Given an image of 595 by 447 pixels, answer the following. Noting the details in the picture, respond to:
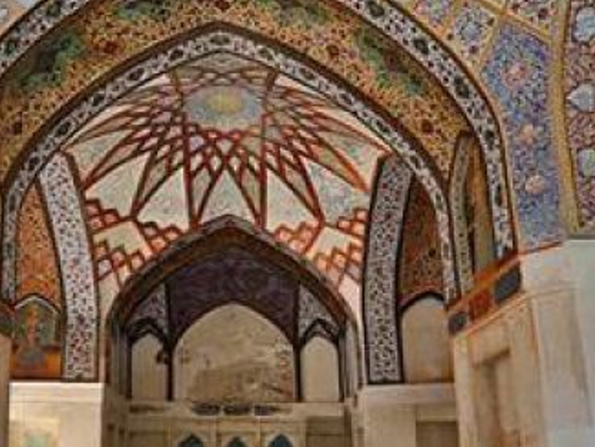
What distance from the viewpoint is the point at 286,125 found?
34.5 feet

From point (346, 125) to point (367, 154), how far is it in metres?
0.88

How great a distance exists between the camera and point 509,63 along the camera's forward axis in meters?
5.62

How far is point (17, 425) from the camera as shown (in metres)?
10.9

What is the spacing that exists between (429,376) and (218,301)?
4.44 m

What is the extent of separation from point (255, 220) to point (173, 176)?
153 cm

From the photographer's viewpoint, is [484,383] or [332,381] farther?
[332,381]

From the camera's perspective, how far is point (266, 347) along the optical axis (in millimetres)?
13818

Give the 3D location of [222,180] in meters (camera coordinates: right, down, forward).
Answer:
(-1.25, -0.63, 11.65)

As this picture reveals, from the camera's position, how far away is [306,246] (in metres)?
12.0

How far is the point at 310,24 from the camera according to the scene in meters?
6.31

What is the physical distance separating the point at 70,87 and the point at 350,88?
2.43m

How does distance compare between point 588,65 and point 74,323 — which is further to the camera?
point 74,323

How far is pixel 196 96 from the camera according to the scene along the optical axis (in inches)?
389

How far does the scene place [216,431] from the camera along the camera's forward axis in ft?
42.9

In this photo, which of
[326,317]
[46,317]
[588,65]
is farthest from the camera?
[326,317]

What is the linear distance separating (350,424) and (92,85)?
8.70 metres

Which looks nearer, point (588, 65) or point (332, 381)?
point (588, 65)

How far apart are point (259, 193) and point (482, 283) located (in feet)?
20.5

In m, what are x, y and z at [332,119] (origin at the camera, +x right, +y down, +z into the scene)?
(0.41, -1.32, 10.07)

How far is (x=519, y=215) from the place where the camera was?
5.31 m

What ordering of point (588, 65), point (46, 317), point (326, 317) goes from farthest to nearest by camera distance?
1. point (326, 317)
2. point (46, 317)
3. point (588, 65)

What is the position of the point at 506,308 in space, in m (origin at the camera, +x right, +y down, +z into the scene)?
(1.51, 0.66, 5.43)
